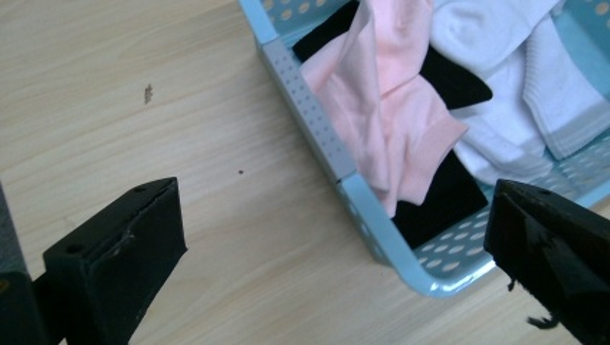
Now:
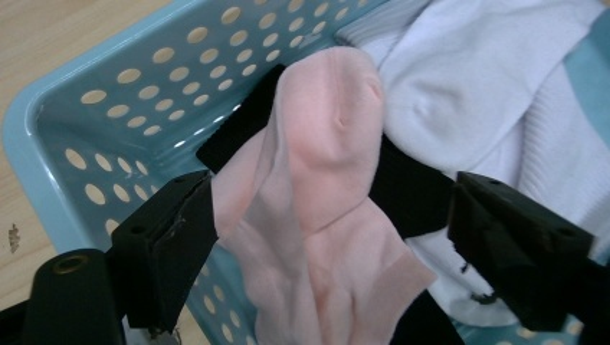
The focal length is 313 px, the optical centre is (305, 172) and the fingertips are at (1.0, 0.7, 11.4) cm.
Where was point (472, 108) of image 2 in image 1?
[491, 25]
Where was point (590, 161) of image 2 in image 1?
[574, 84]
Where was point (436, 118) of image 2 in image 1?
[465, 33]
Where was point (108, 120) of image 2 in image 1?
out of view
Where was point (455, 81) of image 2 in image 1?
[479, 8]
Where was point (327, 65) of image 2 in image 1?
out of view
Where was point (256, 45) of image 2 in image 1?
out of view
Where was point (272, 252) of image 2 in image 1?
[352, 99]
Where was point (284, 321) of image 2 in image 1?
[359, 144]
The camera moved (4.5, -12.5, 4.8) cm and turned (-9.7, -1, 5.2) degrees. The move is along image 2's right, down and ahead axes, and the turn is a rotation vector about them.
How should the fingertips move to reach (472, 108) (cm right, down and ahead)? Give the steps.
In image 1: (491, 25)
Lens distortion: small
With the camera's turn undone = (491, 25) rotated by (9.7, 1, -5.2) degrees = (501, -68)
Parallax in y = -68 - 108 = -176 px
Pixels from centre = -68 - 172 = -240 px
Depth = (focal length × move down - pixels from centre × move ahead) / parallax = (313 × (-12.5) - (-240) × 4.8) / (-176) = (-3912.5 - (-1152)) / (-176) = -2760.5 / (-176) = 15.7 cm
Right of the camera = (x - centre x) × depth / focal length = (472 - 305) × 15.7 / 313 = 8.4 cm
Down from the camera = (y - centre y) × depth / focal length = (108 - 172) × 15.7 / 313 = -3.2 cm
Offset = (right, down, depth) - fingertips = (8.4, -3.2, 15.7) - (1.0, 0.7, 11.4) = (7.4, -3.9, 4.3) cm
Between the fingers? no
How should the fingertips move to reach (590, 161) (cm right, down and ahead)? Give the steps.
In image 1: (574, 84)
Lens distortion: small
With the camera's turn undone = (574, 84) rotated by (9.7, 1, -5.2) degrees = (592, -6)
Parallax in y = -6 - 161 = -167 px
Pixels from centre = -6 - 172 = -178 px
Depth = (focal length × move down - pixels from centre × move ahead) / parallax = (313 × (-12.5) - (-178) × 4.8) / (-167) = (-3912.5 - (-854.4)) / (-167) = -3058.1 / (-167) = 18.3 cm
Right of the camera ≈ 16.9 cm
Down from the camera ≈ -0.7 cm
Offset = (right, down, depth) - fingertips = (16.9, -0.7, 18.3) - (1.0, 0.7, 11.4) = (15.9, -1.4, 6.9) cm
Between the fingers? no
